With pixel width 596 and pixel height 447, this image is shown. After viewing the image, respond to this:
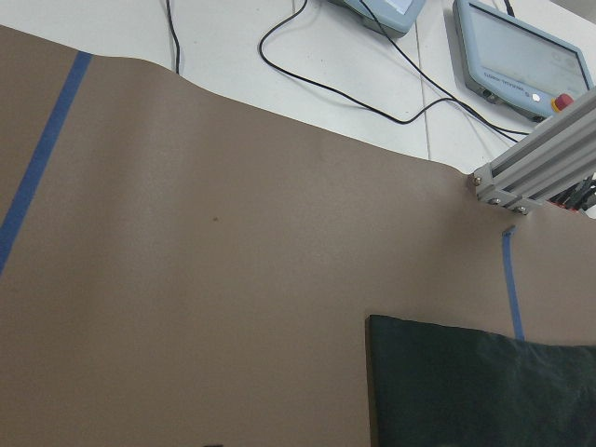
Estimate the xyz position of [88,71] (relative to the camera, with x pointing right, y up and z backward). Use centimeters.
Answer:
(-15.9, 11.7, -32.7)

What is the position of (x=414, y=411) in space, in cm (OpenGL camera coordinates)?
(8.2, -13.1, -30.7)

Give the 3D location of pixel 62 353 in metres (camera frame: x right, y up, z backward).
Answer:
(-0.133, -0.072, -0.245)

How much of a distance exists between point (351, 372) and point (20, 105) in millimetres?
295

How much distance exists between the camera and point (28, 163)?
0.925 feet

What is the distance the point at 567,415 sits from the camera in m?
0.353

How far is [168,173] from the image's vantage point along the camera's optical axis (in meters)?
0.317

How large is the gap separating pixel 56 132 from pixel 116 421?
0.636 feet

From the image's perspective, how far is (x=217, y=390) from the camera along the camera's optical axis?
0.267 metres

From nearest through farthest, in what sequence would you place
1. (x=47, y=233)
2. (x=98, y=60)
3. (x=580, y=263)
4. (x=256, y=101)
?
(x=47, y=233) → (x=98, y=60) → (x=580, y=263) → (x=256, y=101)

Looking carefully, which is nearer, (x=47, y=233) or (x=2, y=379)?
(x=2, y=379)

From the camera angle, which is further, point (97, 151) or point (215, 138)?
point (215, 138)

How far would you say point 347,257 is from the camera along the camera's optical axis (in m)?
0.347

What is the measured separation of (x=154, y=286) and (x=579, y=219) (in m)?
0.461

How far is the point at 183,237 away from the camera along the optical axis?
0.989 feet

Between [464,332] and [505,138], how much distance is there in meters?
0.442

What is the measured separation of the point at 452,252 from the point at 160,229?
25.2 centimetres

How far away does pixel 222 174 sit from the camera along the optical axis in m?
0.335

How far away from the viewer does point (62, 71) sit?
1.048 feet

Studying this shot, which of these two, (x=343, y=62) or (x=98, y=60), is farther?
(x=343, y=62)

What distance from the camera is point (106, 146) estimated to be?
12.11 inches

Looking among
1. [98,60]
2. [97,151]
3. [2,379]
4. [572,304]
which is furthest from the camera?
[572,304]

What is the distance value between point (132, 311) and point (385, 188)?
237mm
